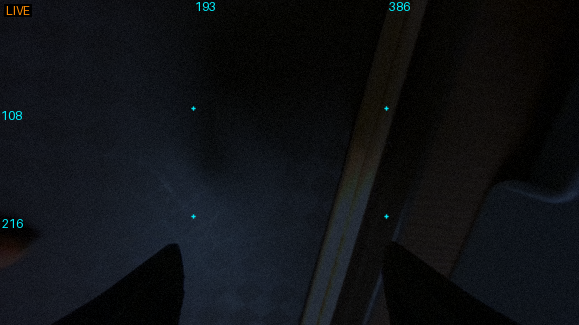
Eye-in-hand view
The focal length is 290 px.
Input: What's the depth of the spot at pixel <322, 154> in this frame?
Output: 132 mm.
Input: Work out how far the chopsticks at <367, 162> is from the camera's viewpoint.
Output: 131 mm.
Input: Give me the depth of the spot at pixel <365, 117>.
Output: 127 mm.
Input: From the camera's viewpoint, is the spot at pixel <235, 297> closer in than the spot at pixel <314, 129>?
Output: No.
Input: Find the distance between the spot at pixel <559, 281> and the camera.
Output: 117 mm.
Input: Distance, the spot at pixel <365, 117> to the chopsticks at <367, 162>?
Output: 20 mm.
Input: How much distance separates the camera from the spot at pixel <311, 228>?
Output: 143 mm.
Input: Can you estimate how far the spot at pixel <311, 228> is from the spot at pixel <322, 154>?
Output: 38 mm.
